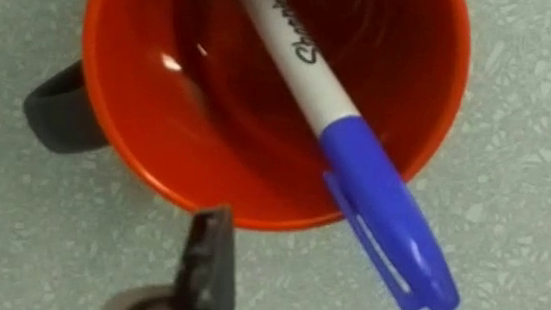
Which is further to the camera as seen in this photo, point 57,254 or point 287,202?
point 57,254

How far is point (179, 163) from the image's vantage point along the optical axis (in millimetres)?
195

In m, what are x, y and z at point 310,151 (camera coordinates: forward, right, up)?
(0.220, 0.010, 0.001)

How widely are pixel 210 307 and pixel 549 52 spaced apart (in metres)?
0.18

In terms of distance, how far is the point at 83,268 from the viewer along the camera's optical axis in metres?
0.30

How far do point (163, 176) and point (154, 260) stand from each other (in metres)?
0.12

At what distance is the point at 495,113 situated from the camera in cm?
26.8

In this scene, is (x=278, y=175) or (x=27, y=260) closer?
(x=278, y=175)

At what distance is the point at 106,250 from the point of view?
0.29 meters

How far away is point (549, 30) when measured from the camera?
25.6 centimetres

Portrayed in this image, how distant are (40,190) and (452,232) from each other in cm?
15.5

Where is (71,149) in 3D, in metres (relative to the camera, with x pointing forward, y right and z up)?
(0.202, -0.054, 0.001)

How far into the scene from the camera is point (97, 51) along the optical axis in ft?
0.56

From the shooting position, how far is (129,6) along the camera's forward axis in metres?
0.19

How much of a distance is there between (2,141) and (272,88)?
103 mm

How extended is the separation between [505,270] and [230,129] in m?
0.13

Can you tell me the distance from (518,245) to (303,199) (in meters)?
0.13

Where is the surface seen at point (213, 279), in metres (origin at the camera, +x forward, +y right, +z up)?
(0.130, -0.011, -0.021)

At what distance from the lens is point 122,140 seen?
17.9 cm

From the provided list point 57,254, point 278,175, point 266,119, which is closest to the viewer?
point 278,175

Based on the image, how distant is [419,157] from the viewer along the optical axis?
0.18 meters

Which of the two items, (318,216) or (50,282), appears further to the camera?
(50,282)

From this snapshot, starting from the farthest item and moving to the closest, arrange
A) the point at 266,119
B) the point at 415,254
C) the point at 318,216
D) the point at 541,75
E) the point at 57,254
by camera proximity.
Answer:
the point at 57,254 → the point at 541,75 → the point at 266,119 → the point at 318,216 → the point at 415,254
